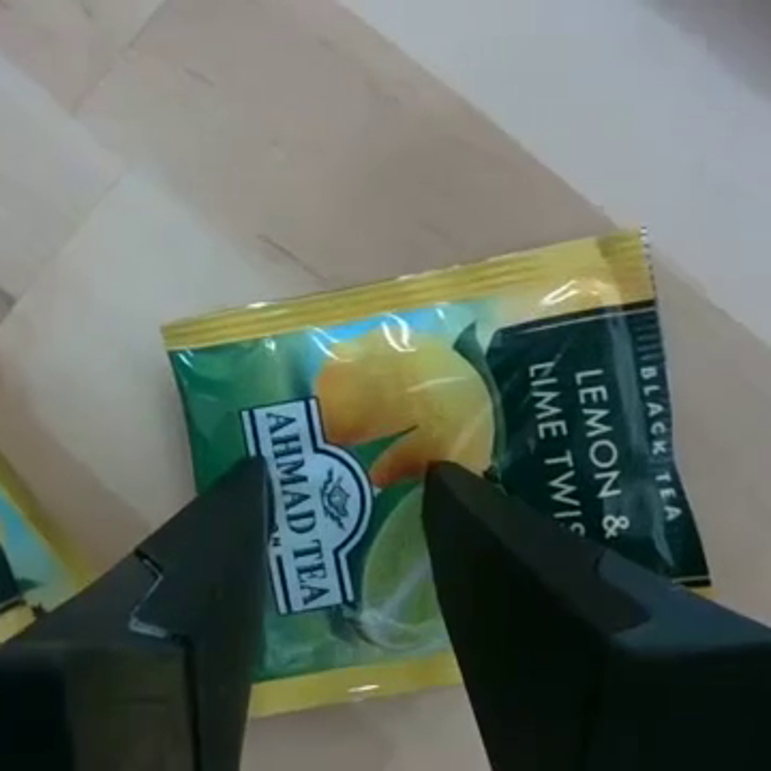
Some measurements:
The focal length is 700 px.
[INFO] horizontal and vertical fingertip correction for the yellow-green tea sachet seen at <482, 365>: right: 0.5 inches, up: 1.0 inches
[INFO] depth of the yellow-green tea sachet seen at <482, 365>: 3.5 inches
